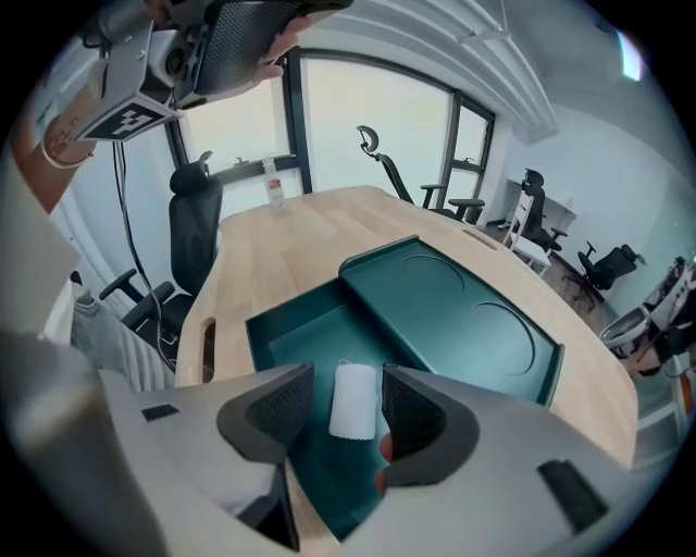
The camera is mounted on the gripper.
Depth check: which is nearer the camera, the point at (x=232, y=217) or the point at (x=221, y=335)?
=> point at (x=221, y=335)
Distance of the small white roll from the lens, in m? Number only.
=> 0.126
